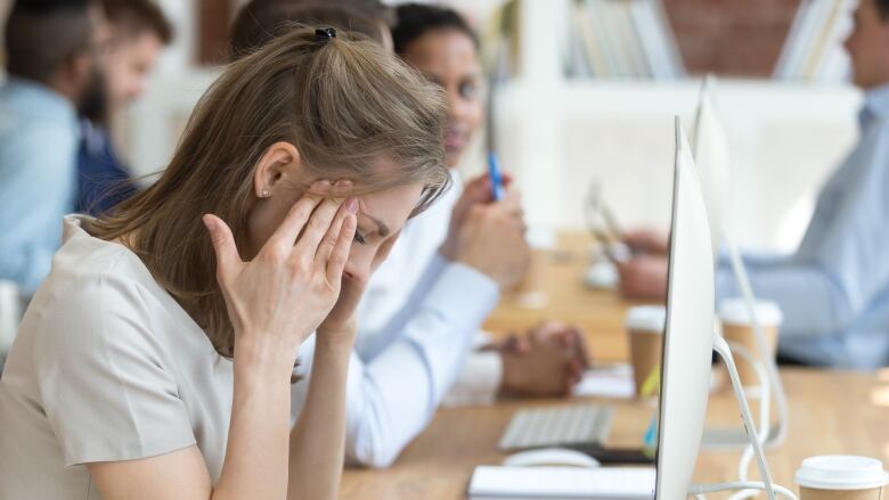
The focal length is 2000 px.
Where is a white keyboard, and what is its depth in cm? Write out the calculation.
Pixel: (557, 426)
Opposite edges: (503, 434), (611, 418)
Size in pixels = √((611 − 503)² + (434 − 418)²) = 109 px
Real size ≈ 14.0 cm
Distance from the camera = focal length × real size ÷ size in pixels = 2000 × 14.0 ÷ 109 = 256.9 cm
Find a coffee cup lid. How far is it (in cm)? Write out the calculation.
Pixel: (841, 473)
Opposite edges: (797, 472), (888, 474)
Size in pixels = √((888 − 797)² + (474 − 472)²) = 91 px
Real size ≈ 9.1 cm
Distance from the camera = focal length × real size ÷ size in pixels = 2000 × 9.1 ÷ 91 = 200.0 cm
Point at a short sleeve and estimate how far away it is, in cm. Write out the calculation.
Pixel: (106, 376)
Opposite edges: (76, 280), (138, 458)
Size in pixels = √((138 − 76)² + (458 − 280)²) = 188 px
Real size ≈ 17.9 cm
Distance from the camera = focal length × real size ÷ size in pixels = 2000 × 17.9 ÷ 188 = 190.4 cm
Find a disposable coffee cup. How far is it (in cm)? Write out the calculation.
Pixel: (645, 341)
Opposite edges: (641, 394), (647, 305)
Size in pixels = √((647 − 641)² + (394 − 305)²) = 89 px
Real size ≈ 12.3 cm
Distance from the camera = focal length × real size ÷ size in pixels = 2000 × 12.3 ÷ 89 = 276.4 cm
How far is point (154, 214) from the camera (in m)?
2.026
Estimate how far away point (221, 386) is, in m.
2.059
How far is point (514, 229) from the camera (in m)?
2.685
